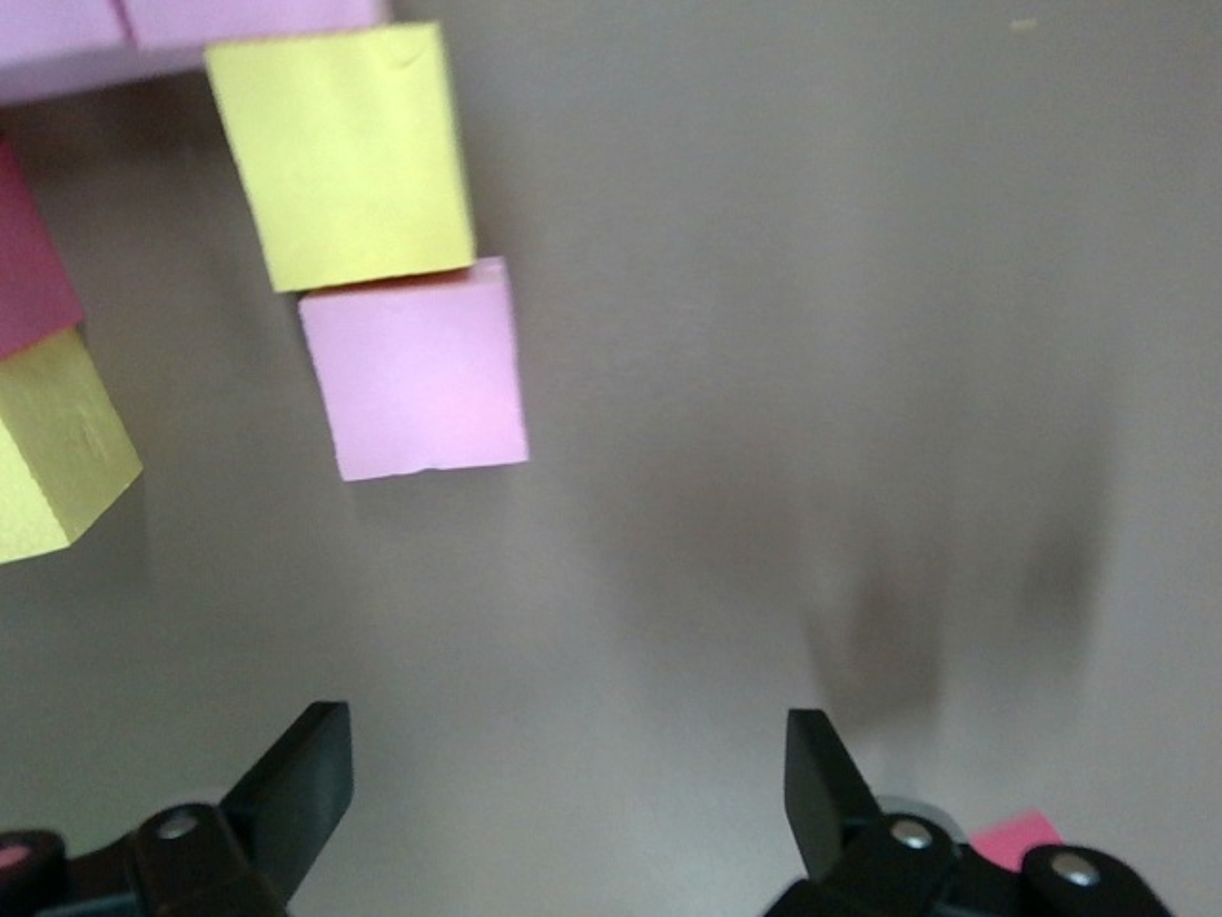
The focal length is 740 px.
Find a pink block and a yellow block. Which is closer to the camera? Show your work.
Pink block: pixel (413, 354), depth ≈ 23.0 cm
Yellow block: pixel (340, 128), depth ≈ 19.9 cm
Compare the depths: 19.9 < 23.0
Closer: yellow block
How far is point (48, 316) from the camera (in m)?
0.24
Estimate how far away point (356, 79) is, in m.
0.20
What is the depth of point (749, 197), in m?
0.28
